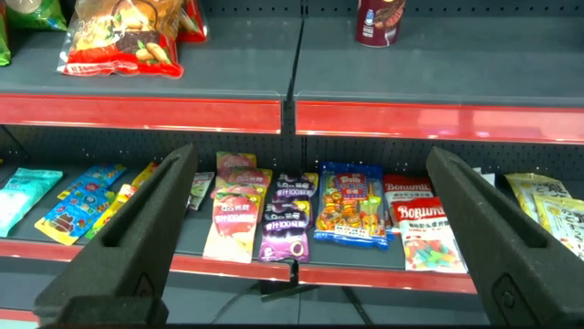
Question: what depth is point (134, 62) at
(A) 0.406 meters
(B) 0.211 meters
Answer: (A)

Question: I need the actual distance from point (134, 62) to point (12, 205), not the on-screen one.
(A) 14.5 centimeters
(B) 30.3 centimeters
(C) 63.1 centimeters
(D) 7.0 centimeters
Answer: (C)

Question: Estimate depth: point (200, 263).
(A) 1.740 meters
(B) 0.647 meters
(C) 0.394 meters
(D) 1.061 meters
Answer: (B)

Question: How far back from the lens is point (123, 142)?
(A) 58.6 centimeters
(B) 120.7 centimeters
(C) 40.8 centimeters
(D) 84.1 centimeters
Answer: (D)

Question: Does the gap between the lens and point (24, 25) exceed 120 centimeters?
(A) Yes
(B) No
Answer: (B)

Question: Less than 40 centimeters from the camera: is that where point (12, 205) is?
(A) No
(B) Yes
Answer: (A)

